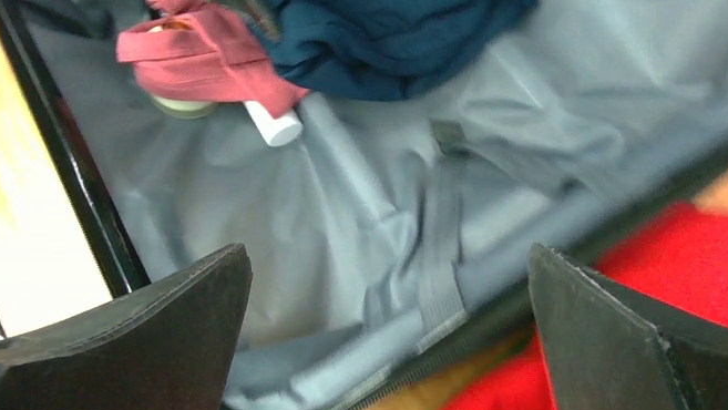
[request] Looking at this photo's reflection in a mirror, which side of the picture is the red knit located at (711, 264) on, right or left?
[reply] Left.
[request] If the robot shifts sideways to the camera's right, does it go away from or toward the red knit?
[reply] Toward.
